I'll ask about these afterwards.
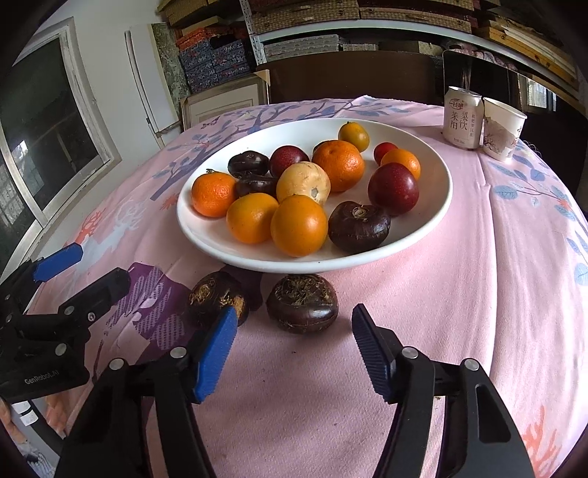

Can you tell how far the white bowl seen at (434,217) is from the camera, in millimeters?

Somewhere near 119 mm.

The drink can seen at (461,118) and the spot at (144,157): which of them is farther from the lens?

The spot at (144,157) sits farther back.

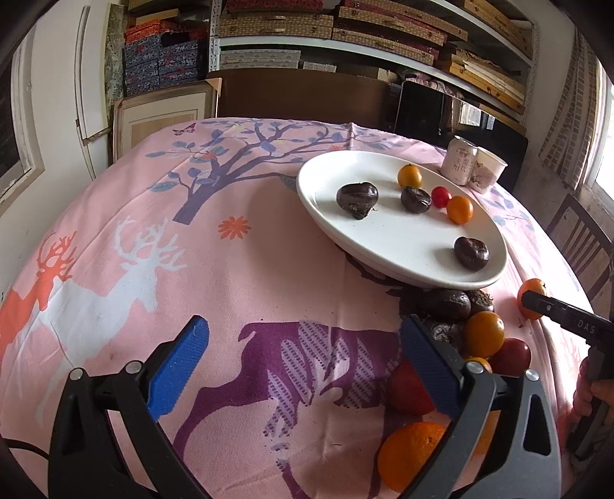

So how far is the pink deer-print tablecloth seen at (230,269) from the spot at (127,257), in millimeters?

I'd say 105 mm.

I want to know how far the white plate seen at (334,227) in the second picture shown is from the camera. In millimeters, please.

That's 172 mm.

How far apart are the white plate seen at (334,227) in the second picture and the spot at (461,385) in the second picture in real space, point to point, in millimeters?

Roughly 135 mm in a straight line.

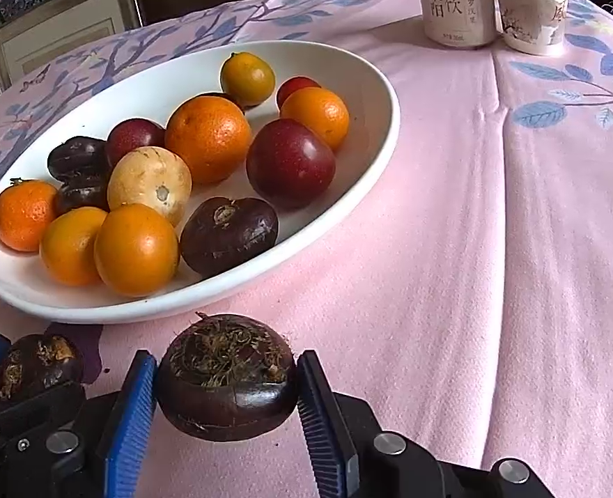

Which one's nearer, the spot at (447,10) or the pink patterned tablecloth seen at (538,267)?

The closer one is the pink patterned tablecloth seen at (538,267).

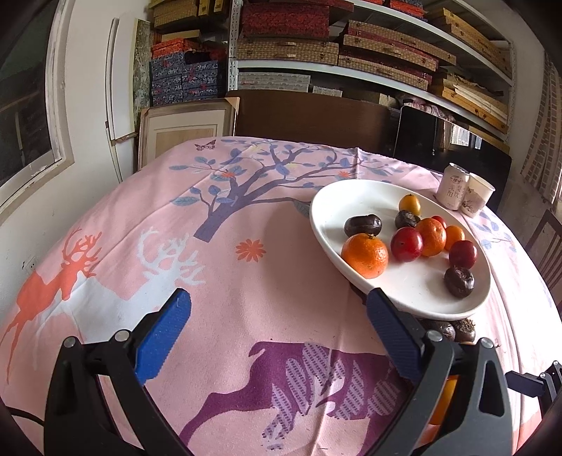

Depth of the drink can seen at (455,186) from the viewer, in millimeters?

Approximately 325 mm.

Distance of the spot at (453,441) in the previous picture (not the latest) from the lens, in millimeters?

Estimated at 123 mm.

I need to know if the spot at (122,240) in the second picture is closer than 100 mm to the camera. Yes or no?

no

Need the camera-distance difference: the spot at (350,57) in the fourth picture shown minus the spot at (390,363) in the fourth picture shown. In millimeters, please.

by 666 mm

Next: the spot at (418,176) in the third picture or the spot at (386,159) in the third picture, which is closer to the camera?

It looks like the spot at (386,159) in the third picture is nearer.

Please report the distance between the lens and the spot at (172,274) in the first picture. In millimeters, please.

It's 179 mm away.

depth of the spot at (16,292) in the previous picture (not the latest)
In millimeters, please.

Around 161 mm.

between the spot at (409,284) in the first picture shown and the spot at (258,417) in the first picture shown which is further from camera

The spot at (409,284) in the first picture shown is more distant.

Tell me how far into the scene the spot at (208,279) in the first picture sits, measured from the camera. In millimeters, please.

It's 143 mm away.

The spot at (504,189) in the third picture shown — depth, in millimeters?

Looks like 193 mm.

